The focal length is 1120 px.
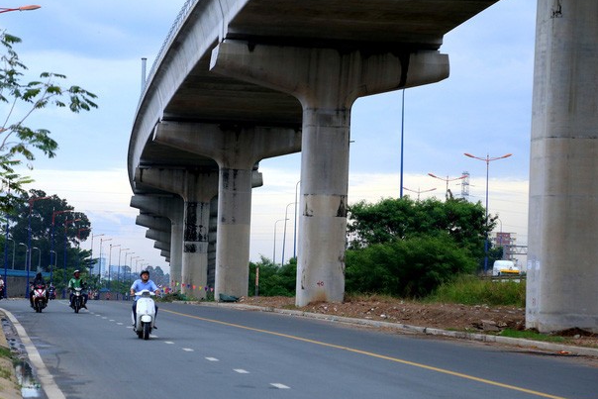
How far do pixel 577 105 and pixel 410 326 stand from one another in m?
7.86

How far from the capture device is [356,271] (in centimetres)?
5859

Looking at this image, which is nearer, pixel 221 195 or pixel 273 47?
pixel 273 47

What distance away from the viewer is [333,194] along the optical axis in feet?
137

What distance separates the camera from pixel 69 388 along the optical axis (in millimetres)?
13718

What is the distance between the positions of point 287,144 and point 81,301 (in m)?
23.9

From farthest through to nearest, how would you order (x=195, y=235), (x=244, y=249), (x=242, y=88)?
1. (x=195, y=235)
2. (x=244, y=249)
3. (x=242, y=88)

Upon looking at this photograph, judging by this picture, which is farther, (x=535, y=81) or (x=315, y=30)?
(x=315, y=30)

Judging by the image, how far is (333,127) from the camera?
41597 millimetres

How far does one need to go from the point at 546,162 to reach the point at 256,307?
2309 cm

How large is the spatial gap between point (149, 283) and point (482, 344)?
739 centimetres

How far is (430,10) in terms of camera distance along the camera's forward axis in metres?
37.2

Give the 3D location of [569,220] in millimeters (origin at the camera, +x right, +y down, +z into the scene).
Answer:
(6036, 464, 24987)

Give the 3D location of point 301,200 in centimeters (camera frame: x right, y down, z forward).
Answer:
(9, 4, 4229)

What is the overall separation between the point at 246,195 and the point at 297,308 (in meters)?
20.2

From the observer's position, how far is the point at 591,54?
987 inches

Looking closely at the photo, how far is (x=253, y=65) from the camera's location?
1605 inches

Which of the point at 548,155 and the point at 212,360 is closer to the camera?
the point at 212,360

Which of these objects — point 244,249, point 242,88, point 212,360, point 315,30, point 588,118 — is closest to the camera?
point 212,360

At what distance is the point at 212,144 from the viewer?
6102 centimetres

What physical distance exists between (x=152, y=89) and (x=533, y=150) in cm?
3786

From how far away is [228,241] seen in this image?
61006mm

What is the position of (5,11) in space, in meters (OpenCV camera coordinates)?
(-8.44, -5.41, 32.04)
